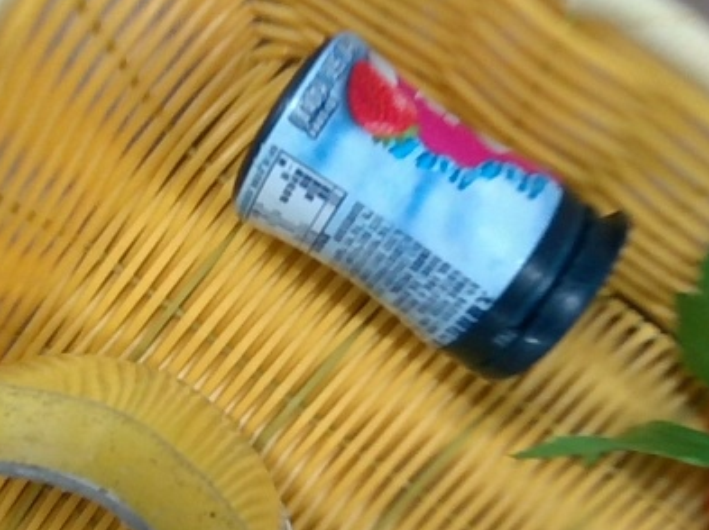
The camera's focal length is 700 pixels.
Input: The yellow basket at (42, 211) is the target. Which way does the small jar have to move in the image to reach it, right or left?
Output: left
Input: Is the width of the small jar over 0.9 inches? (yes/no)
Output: yes
